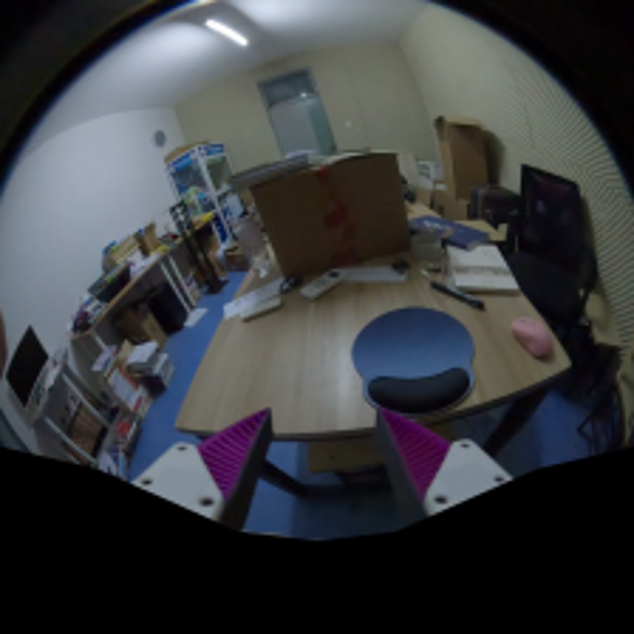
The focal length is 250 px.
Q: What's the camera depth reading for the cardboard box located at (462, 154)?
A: roughly 1.510 m
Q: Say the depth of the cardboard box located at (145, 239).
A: roughly 2.031 m
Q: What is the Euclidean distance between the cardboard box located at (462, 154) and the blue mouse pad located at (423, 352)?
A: roughly 2.137 m
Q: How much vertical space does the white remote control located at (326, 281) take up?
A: roughly 0.017 m
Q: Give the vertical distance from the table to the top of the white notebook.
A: roughly 0.018 m
